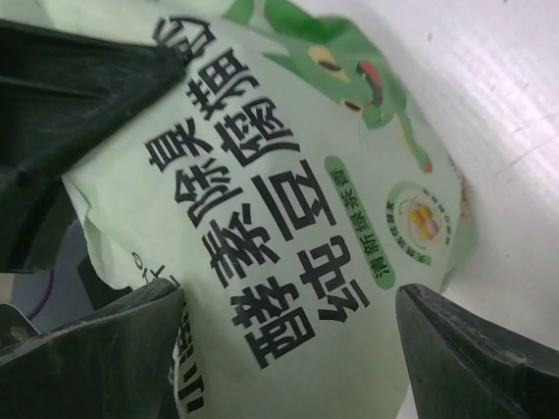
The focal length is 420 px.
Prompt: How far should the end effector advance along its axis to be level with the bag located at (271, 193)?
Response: 2.5 cm along the approach axis.

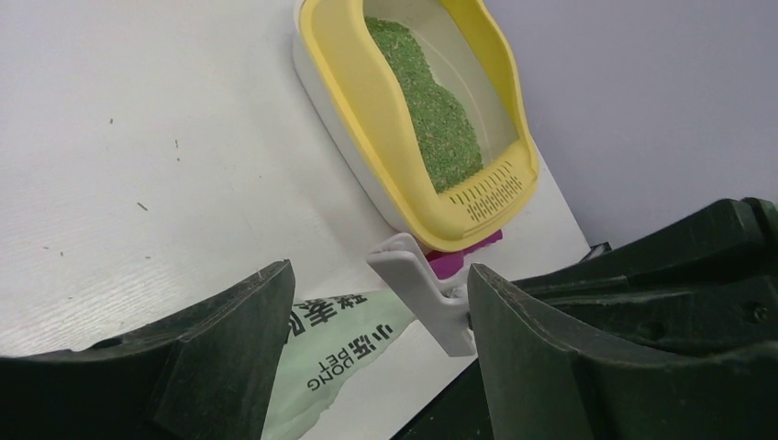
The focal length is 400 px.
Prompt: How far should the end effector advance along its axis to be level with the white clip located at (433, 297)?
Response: 1.0 cm along the approach axis.

